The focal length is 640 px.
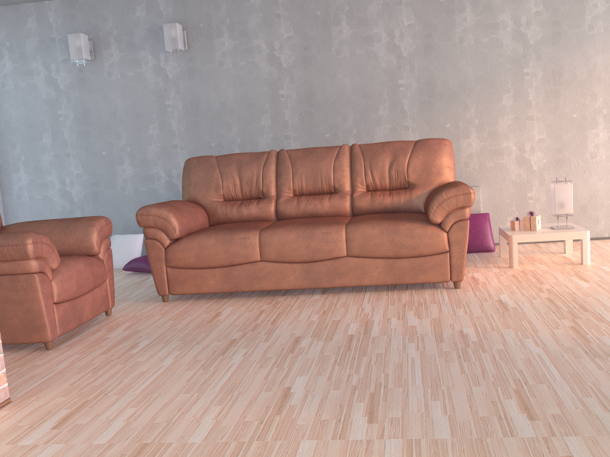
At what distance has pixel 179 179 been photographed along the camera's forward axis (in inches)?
236

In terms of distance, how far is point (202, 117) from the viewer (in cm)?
589

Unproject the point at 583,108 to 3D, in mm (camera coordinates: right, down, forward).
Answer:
(2341, -1010, 5384)

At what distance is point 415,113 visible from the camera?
5.60 meters

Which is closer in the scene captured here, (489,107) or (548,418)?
(548,418)

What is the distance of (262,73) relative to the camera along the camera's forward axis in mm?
5761

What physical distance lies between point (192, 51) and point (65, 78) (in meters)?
1.23

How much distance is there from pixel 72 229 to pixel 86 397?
1.56 meters

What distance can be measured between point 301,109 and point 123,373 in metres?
3.43

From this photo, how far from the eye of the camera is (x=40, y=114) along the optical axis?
6119mm

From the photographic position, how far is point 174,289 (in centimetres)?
427

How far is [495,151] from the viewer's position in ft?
18.2

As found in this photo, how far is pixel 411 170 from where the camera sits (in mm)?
4634

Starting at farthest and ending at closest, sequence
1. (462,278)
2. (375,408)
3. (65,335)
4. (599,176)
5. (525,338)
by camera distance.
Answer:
1. (599,176)
2. (462,278)
3. (65,335)
4. (525,338)
5. (375,408)

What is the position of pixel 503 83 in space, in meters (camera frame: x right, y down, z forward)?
(1.69, -1.23, 5.46)

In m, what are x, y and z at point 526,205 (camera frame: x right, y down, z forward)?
(1.93, -0.20, 5.55)

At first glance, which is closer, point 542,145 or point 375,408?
point 375,408

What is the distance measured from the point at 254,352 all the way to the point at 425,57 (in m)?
3.49

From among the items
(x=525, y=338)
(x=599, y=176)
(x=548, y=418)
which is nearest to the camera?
(x=548, y=418)

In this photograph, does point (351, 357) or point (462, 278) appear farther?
point (462, 278)

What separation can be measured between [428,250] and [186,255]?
1553 mm

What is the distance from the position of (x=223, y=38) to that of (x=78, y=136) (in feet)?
5.40

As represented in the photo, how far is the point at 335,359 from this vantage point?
2.81 metres
